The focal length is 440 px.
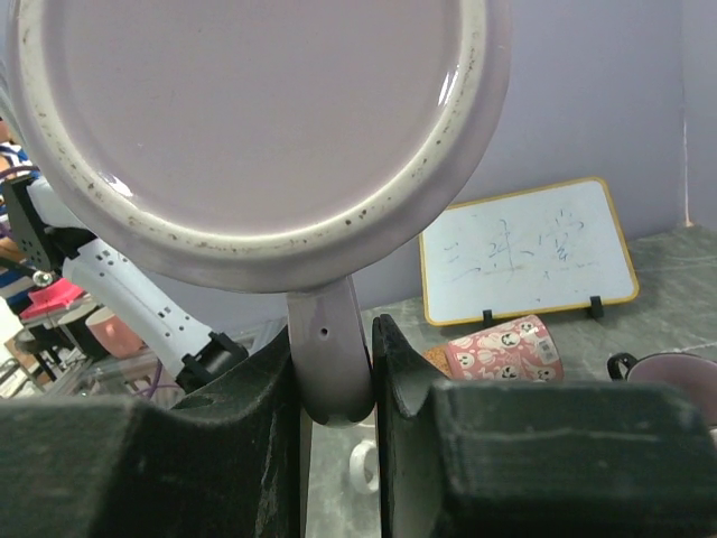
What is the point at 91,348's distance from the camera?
3.167ft

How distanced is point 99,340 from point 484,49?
1060mm

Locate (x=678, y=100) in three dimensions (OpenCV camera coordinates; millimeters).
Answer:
(500, -266, 699)

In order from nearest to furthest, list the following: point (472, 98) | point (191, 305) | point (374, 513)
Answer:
point (472, 98) → point (374, 513) → point (191, 305)

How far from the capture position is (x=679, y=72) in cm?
68.1

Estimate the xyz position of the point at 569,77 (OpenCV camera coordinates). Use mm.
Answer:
(319, -296, 687)

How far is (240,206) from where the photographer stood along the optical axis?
8.4 centimetres

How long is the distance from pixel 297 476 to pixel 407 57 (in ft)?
0.307

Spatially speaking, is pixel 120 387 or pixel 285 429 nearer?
pixel 285 429

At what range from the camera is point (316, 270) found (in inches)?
3.37

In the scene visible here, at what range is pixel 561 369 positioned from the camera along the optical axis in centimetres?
49.8

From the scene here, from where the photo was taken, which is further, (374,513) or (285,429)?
(374,513)

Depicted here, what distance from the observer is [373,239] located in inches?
3.34

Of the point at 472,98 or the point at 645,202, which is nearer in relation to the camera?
the point at 472,98

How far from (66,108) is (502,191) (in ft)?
2.468

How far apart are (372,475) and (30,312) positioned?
1.349 m

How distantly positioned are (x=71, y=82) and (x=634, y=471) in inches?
4.03

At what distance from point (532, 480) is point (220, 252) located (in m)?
0.066

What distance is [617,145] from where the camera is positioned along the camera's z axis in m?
0.732

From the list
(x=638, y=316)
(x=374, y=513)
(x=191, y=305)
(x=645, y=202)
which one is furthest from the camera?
(x=191, y=305)

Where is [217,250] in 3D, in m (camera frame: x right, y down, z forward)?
(-0.028, -0.003, 0.082)

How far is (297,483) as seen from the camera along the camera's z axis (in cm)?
10.2

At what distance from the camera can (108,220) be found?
0.270ft
